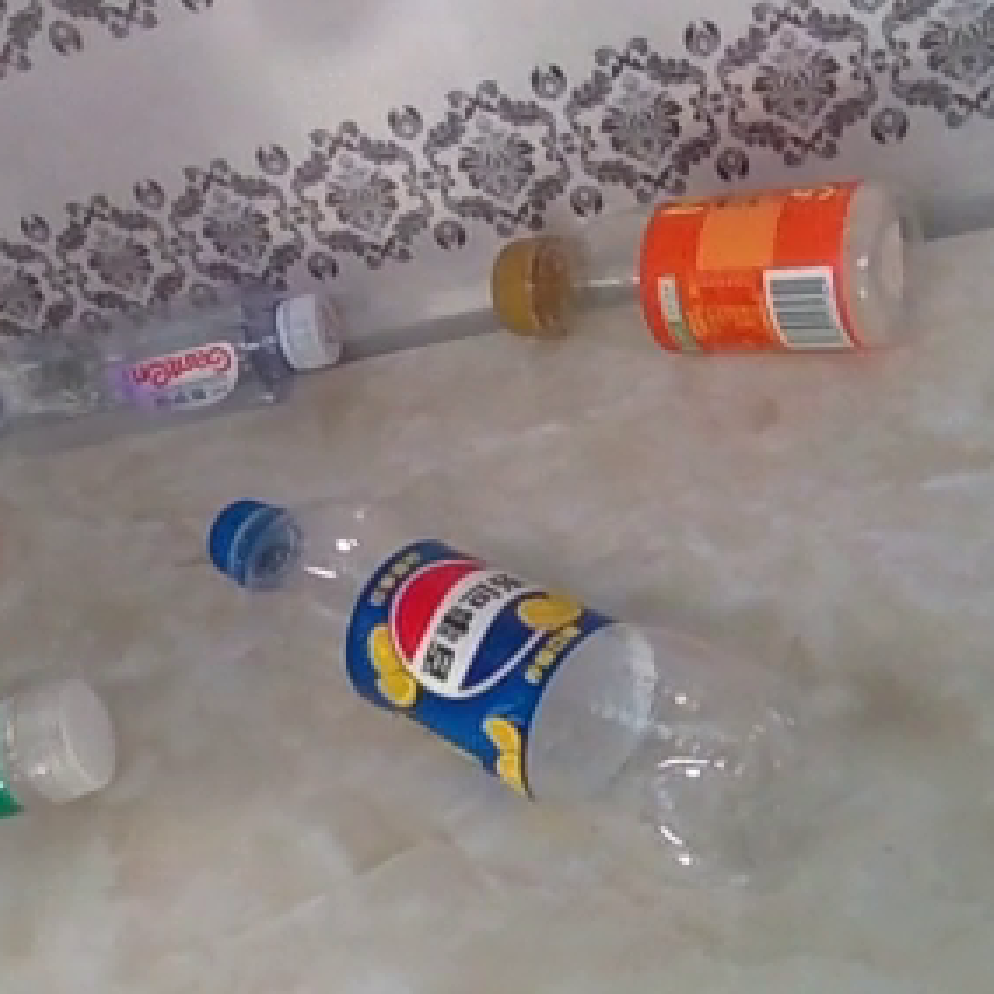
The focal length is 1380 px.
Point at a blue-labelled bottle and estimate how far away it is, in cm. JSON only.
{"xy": [656, 729], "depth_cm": 38.9}
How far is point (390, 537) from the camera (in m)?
0.53
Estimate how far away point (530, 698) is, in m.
0.38
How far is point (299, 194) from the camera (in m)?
0.59
